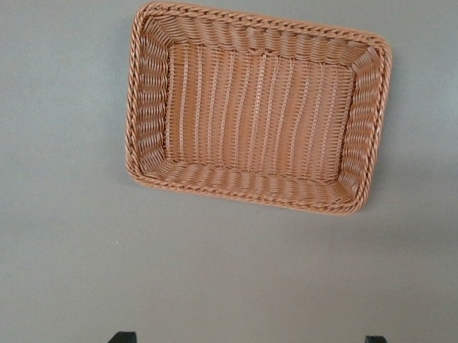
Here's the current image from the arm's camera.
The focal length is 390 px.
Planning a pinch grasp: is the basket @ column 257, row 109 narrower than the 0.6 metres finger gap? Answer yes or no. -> Yes.
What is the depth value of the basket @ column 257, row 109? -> Looks like 0.575 metres.
